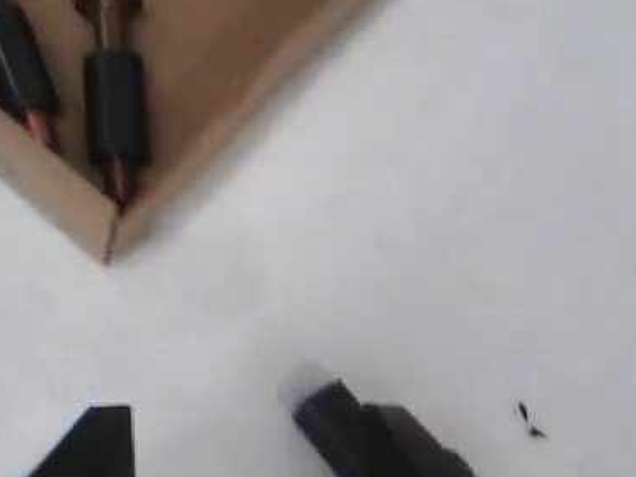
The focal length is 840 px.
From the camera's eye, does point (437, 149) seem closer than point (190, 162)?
No

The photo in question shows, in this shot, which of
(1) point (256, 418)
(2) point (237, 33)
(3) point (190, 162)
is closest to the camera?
(3) point (190, 162)

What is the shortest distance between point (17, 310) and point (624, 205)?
201 mm

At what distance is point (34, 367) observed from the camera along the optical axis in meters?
0.226

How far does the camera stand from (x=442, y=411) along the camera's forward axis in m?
0.258

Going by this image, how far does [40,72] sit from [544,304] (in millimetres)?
172

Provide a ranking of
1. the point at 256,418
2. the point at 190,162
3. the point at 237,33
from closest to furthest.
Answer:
the point at 190,162
the point at 256,418
the point at 237,33

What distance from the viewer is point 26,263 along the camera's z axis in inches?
9.16

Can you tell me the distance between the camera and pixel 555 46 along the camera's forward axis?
0.306 meters

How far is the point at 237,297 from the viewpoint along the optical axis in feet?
0.815

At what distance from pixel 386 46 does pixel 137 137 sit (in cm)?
9.5

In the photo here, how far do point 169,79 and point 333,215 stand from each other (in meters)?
0.066

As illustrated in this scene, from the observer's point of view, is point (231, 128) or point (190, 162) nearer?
point (190, 162)

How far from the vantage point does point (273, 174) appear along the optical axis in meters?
0.262

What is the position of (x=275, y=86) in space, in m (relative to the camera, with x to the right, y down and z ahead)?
(-0.013, -0.047, 0.257)

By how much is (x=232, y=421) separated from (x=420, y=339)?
0.064m

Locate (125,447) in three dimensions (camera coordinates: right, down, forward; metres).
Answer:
(-0.024, 0.026, 0.103)

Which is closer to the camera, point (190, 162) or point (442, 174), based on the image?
point (190, 162)

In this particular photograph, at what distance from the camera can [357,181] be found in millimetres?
270

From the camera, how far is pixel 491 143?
28.8 cm

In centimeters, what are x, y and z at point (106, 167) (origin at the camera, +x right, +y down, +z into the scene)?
(-6.1, -2.0, 23.7)

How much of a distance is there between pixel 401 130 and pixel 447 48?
0.036 metres

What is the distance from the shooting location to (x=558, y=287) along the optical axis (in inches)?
11.06
